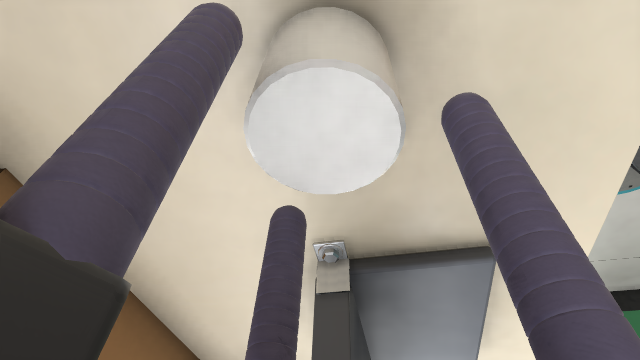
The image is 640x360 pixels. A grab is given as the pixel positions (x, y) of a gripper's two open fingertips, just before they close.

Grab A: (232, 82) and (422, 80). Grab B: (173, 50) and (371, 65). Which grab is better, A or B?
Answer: A

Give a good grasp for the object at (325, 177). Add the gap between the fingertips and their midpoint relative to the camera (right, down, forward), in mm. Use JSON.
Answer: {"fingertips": [[231, 92], [422, 100]], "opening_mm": 82, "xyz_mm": [3, -36, 154]}

